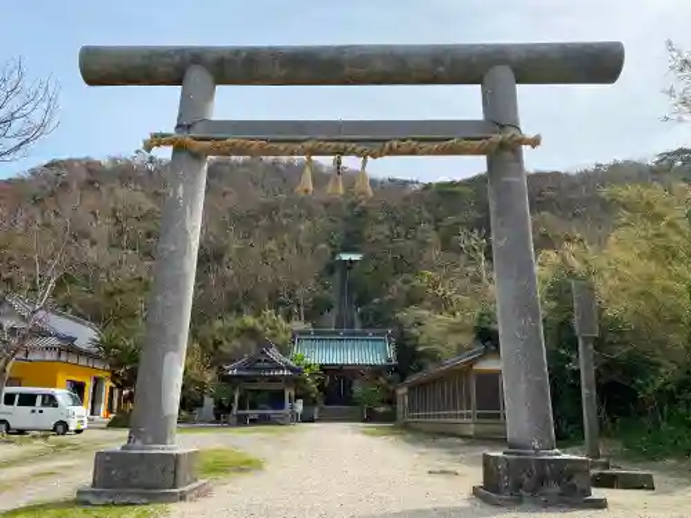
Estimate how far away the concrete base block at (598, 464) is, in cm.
755.5
